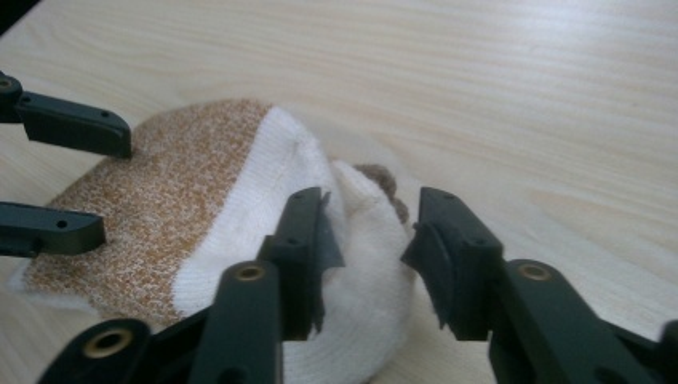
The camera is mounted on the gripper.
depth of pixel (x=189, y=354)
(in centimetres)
Its depth is about 6 centimetres.
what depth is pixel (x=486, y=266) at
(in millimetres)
Roughly 72 millimetres.
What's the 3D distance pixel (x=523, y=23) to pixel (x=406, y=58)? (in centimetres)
Somewhere around 7 centimetres.
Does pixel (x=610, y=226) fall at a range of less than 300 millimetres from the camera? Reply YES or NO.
YES
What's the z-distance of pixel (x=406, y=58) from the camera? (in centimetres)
21 centimetres from the camera.
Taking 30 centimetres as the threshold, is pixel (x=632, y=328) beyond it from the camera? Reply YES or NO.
NO
